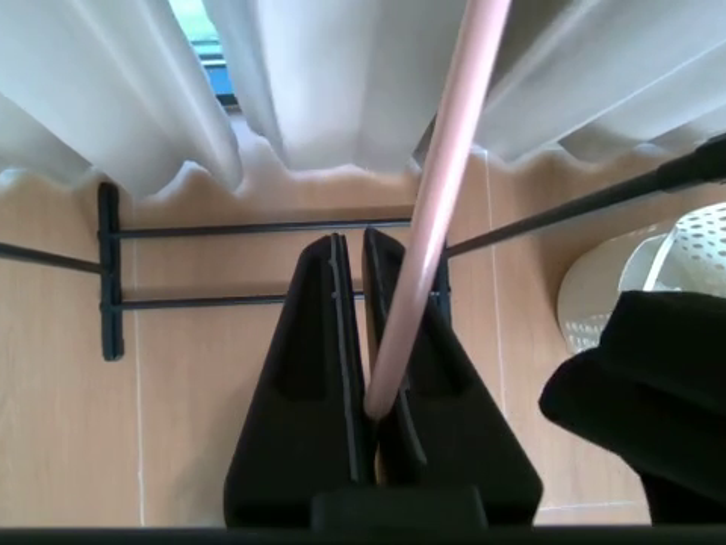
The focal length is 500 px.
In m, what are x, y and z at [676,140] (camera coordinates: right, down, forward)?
(0.724, -0.308, 1.209)

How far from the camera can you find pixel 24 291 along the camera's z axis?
1060 mm

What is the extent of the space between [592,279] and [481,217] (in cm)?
28.3

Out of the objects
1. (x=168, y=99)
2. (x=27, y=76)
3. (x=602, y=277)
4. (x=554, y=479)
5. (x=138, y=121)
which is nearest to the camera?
(x=27, y=76)

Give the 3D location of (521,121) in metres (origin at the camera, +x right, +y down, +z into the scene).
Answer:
(0.315, -0.304, 1.026)

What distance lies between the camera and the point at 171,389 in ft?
3.56

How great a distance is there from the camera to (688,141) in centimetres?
121.2

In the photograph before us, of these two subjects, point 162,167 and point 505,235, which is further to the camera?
point 162,167

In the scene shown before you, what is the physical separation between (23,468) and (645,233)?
4.493 feet

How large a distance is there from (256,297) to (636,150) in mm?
994

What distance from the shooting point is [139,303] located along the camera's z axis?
107.9cm

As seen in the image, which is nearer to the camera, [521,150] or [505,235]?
[505,235]

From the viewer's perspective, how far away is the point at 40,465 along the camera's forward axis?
1.03 metres

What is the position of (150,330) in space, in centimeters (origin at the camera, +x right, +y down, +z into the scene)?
(-49.1, 13.4, 109.1)

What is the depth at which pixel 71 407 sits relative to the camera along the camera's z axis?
1.05 metres

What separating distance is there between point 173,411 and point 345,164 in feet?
2.23

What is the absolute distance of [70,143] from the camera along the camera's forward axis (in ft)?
2.36

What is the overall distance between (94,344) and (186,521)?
17.78 inches

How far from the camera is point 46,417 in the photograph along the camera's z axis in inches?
41.10

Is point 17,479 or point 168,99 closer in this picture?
point 168,99

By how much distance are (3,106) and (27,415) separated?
716 mm

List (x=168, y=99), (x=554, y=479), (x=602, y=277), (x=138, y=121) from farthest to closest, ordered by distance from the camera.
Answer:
(x=554, y=479)
(x=602, y=277)
(x=138, y=121)
(x=168, y=99)

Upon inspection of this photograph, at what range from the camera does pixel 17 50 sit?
506 millimetres
